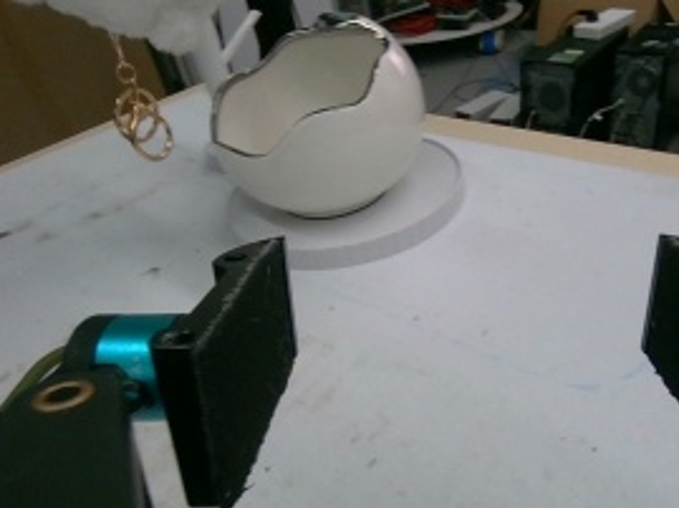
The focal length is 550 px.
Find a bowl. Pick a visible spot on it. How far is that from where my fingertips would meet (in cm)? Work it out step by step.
Where the fingertips would meet: at (469, 334), depth: about 11.2 cm
Bowl: at (314, 125), depth: about 28.8 cm
Forward = object depth - fingertip depth = 28.8 - 11.2 = 17.6 cm
Right of the fingertips: about -6.7 cm
Down from the fingertips: about -10.0 cm
Total distance = sqrt(forward^2 + right^2 + down^2) = sqrt(17.6^2 + (-6.7)^2 + (-10.0)^2) = 21.3 cm
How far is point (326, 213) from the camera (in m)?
0.343
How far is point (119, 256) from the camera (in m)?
0.379
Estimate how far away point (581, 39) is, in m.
1.571
